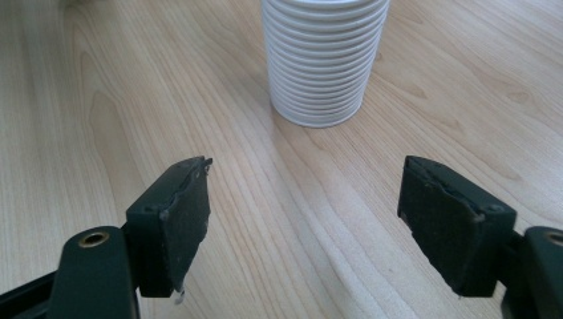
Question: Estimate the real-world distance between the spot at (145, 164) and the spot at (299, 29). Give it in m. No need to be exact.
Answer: Looks like 0.14 meters.

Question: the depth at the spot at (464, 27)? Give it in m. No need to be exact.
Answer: It's 0.26 meters away.

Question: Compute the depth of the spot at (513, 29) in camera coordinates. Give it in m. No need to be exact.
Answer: It's 0.25 meters away.

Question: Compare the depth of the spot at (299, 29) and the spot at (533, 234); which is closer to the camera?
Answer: Looks like the spot at (533, 234).

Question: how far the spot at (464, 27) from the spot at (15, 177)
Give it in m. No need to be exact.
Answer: It's about 0.38 meters.

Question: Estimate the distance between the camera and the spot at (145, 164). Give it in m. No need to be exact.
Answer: 0.20 meters or so.

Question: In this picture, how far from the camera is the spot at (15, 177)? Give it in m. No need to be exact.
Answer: Looks like 0.20 meters.

